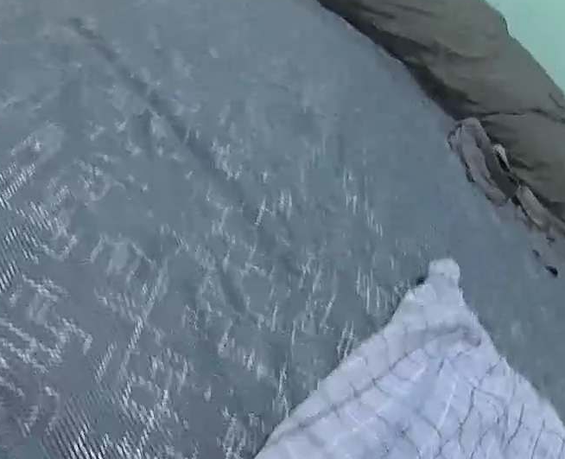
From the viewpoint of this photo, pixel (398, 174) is 15 inches away.
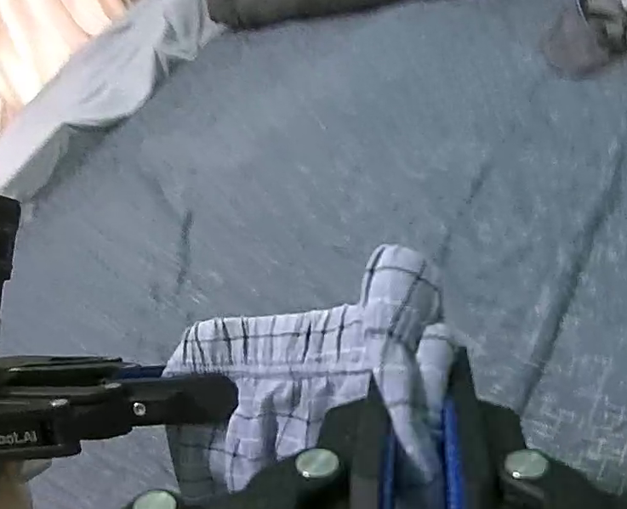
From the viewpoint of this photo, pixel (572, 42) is 18 inches away.
